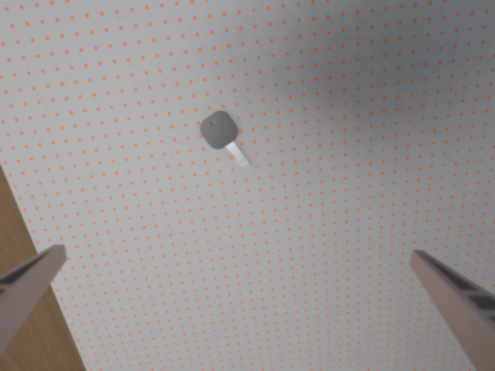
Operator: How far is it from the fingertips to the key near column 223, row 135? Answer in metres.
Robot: 0.176 m
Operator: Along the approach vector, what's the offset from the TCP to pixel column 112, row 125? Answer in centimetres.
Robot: 17.5 cm
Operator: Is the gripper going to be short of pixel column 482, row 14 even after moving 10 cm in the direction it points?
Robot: yes
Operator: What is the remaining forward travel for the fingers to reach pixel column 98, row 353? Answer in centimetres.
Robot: 16.9 cm
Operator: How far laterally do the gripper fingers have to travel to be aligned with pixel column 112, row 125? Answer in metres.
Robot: left by 0.098 m
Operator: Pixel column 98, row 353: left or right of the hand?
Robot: left
